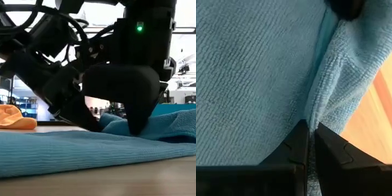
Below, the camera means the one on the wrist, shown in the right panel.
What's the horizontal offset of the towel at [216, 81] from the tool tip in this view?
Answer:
2.1 inches to the left.
